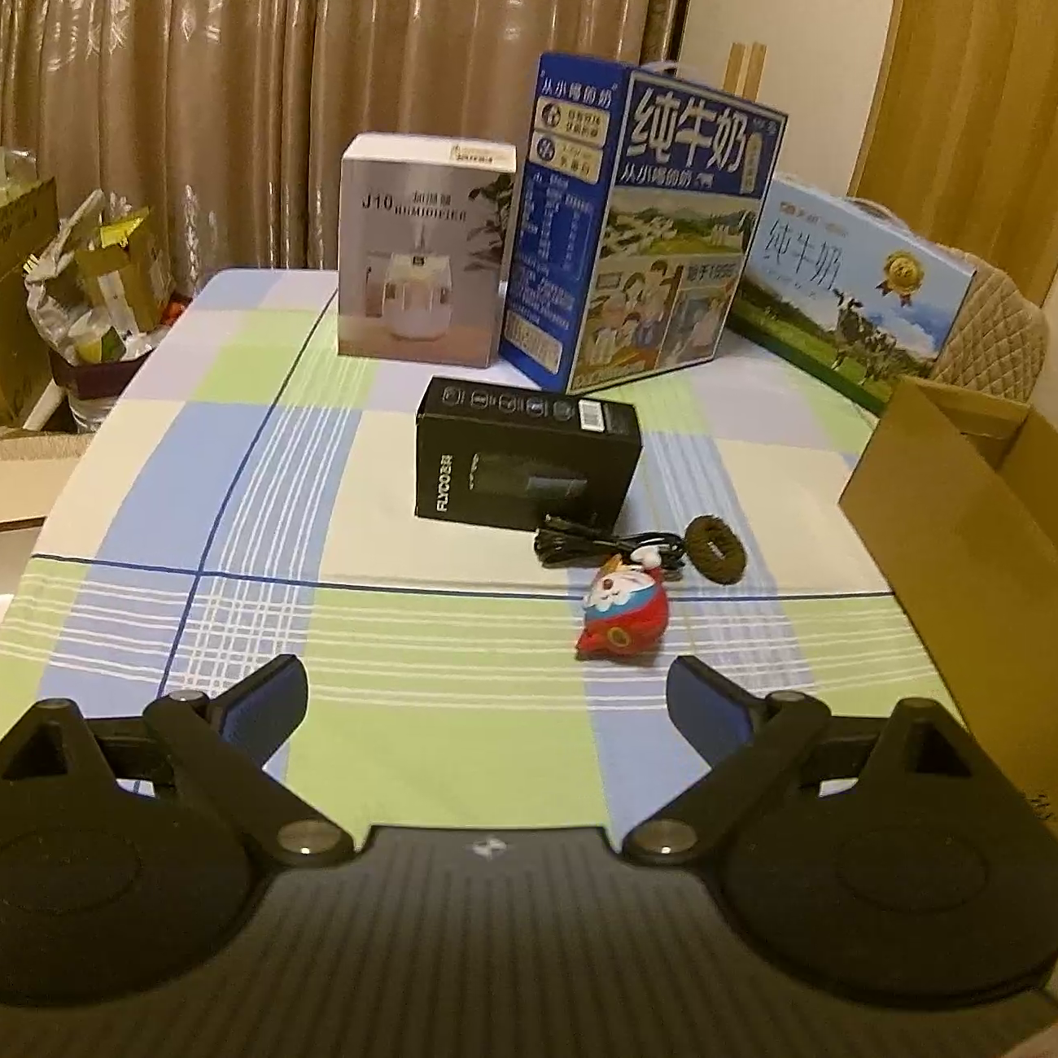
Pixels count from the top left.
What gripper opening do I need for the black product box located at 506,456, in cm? 8.5cm.
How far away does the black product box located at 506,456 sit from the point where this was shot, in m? 0.343m.
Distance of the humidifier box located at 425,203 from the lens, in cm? 41.4cm.
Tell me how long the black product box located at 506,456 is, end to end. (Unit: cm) 12.6cm.
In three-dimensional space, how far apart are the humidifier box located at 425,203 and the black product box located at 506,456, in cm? 22.2cm.
